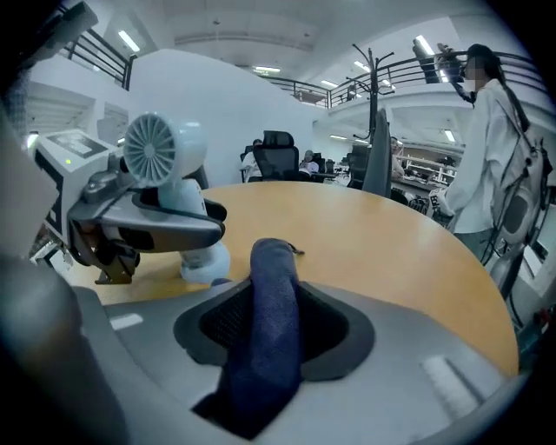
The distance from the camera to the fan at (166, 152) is 0.07m.
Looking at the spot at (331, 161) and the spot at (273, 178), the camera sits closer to the spot at (273, 178).
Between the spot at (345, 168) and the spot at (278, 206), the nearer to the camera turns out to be the spot at (278, 206).
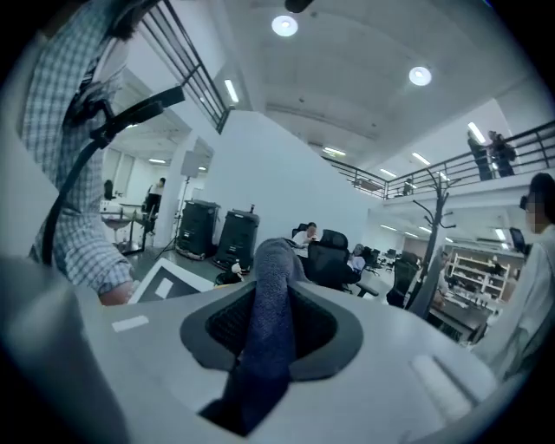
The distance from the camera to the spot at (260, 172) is 2.59m.
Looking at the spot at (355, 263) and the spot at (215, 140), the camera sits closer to the spot at (355, 263).
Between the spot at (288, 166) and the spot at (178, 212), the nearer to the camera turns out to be the spot at (178, 212).
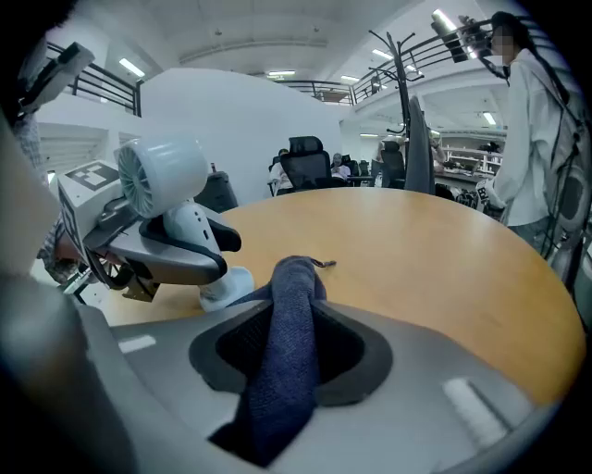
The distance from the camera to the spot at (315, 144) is 1.12m.
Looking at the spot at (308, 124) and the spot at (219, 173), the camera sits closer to the spot at (219, 173).
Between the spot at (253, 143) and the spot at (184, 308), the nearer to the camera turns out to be the spot at (184, 308).
